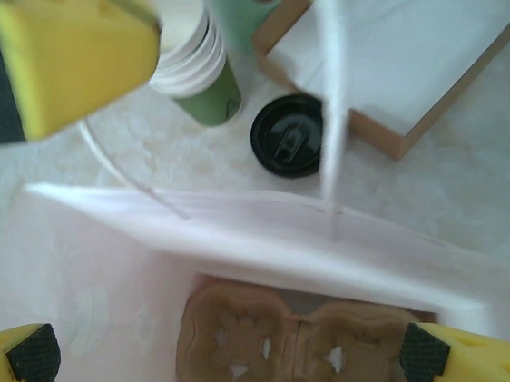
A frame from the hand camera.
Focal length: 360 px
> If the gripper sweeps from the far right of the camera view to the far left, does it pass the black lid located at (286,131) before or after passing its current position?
before
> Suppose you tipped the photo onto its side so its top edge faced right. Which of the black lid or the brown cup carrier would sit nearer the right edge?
the black lid
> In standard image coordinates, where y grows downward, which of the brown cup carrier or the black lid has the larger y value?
the brown cup carrier
